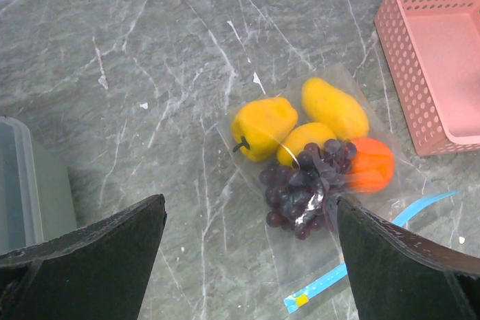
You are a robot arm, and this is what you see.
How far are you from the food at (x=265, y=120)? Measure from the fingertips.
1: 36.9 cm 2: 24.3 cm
2
